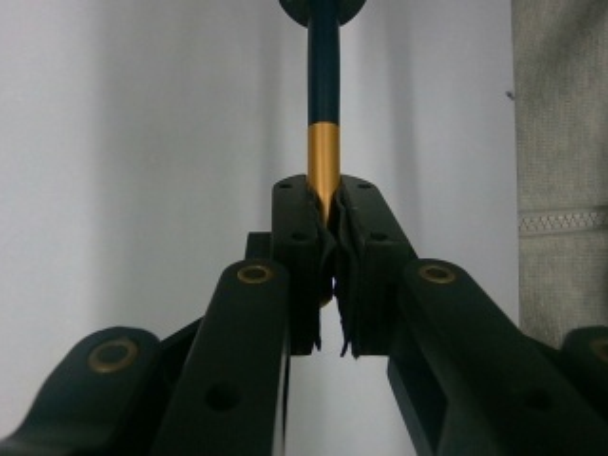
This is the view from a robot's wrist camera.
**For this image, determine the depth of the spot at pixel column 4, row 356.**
16.9 cm or so.

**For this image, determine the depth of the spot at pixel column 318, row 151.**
10.2 cm or so.

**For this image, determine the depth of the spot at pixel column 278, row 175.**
16.6 cm or so.

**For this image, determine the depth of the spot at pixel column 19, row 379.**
16.9 cm or so.

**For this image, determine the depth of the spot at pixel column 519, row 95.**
19.0 cm or so.

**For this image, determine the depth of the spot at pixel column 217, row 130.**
16.7 cm or so.

